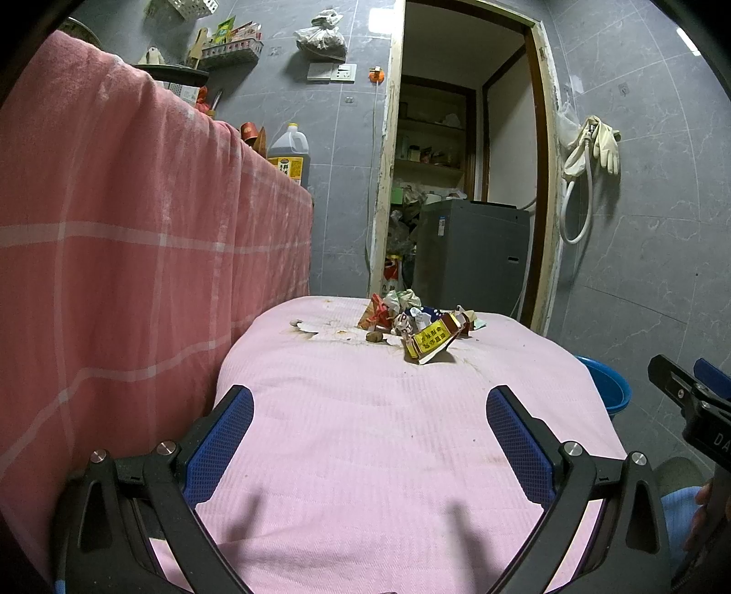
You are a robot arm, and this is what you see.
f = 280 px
Depth comparison between the spot at pixel (443, 179) and the spot at pixel (543, 454): which is farther?
Answer:
spot at pixel (443, 179)
Range to the spot at pixel (498, 204)? Report lengths in feet. Roughly is fine.
Answer:
4
the spot at pixel (423, 399) vs the spot at pixel (425, 100), which is further away
Answer:
spot at pixel (425, 100)
